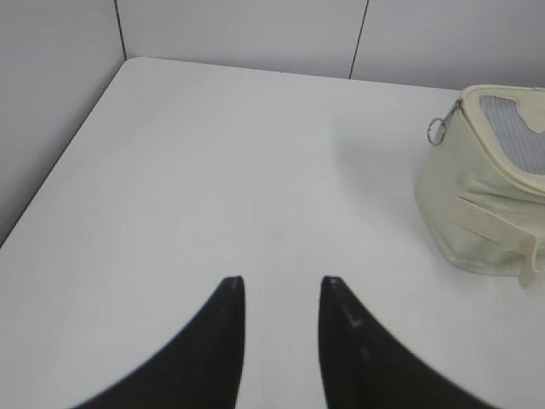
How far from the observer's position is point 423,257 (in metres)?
0.436

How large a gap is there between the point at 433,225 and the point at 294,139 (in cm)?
20.7

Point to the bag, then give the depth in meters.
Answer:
(477, 205), 0.382 meters

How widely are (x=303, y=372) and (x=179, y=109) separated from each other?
38.7 centimetres

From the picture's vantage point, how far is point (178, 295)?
14.80 inches

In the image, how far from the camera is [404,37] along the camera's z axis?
0.652 metres

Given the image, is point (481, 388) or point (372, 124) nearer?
point (481, 388)

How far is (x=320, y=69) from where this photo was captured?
27.13 inches

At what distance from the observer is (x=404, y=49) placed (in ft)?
2.186

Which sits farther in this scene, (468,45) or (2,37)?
(468,45)

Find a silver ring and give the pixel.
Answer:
(436, 129)

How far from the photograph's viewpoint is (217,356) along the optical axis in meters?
0.078

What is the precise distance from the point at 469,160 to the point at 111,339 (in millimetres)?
344

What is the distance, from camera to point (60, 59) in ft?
1.640

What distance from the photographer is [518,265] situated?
0.412 metres

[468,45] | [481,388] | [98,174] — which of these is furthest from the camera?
[468,45]

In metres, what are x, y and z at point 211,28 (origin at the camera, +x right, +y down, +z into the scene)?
(-0.097, -0.252, 0.643)

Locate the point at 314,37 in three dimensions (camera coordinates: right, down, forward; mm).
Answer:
(62, -241, 652)

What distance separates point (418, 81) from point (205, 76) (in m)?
0.353
